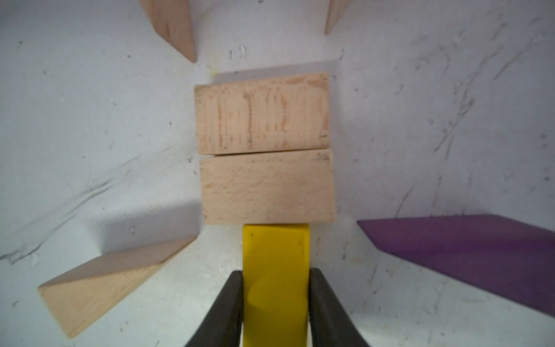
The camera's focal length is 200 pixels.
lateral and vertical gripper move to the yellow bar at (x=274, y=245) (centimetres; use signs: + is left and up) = [0.0, 2.3]
